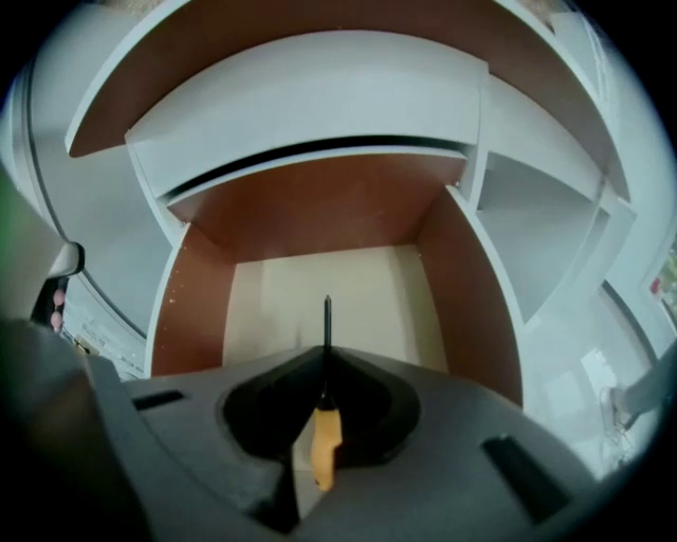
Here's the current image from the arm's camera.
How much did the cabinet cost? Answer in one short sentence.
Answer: I can't tell what the cabinet cost from a photo.
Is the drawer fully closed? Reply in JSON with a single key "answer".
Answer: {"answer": "no"}
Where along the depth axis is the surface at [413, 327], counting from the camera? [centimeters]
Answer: Roughly 17cm from the viewpoint.
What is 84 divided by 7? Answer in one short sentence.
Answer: 84 divided by 7 is 12.
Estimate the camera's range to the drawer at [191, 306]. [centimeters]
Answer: It's roughly 14cm from the lens.
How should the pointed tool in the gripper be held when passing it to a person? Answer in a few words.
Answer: Handle first, tip pointing away
